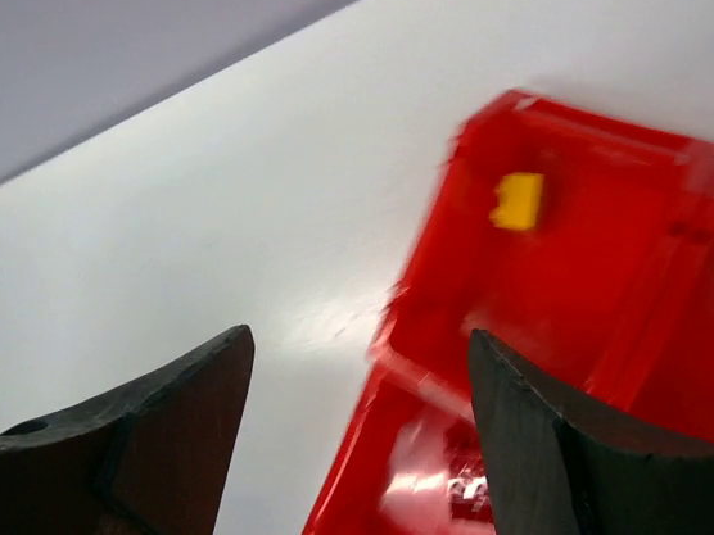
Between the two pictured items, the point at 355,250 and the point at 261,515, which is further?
the point at 261,515

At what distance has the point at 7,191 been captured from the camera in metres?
0.583

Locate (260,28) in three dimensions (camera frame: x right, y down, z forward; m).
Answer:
(-0.078, -0.193, 0.412)

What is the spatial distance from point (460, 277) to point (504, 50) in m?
0.152

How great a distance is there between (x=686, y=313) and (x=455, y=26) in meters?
0.235

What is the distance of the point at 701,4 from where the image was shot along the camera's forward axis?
0.279m

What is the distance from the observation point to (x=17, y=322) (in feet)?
1.879

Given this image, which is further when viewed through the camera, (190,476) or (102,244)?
(102,244)

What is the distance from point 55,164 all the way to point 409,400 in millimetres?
454

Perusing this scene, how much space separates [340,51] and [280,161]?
9.5 cm

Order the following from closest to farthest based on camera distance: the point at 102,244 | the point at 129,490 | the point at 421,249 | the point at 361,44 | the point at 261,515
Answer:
1. the point at 129,490
2. the point at 421,249
3. the point at 361,44
4. the point at 261,515
5. the point at 102,244

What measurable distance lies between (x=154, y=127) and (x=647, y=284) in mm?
429

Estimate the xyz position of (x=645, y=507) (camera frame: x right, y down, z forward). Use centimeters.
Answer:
(3.0, 2.5, 5.0)

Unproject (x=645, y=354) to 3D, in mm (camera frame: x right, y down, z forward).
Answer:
(130, 39, 220)

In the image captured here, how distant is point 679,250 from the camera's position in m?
0.217

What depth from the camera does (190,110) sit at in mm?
454

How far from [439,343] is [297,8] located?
277 mm

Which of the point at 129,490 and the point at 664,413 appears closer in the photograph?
the point at 129,490

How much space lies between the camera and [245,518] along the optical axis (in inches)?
16.67

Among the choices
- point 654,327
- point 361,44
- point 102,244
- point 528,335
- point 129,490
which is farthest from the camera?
point 102,244

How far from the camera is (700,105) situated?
27.8cm

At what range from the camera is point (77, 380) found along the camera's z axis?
0.525 metres

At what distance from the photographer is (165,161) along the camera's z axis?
46.8 centimetres
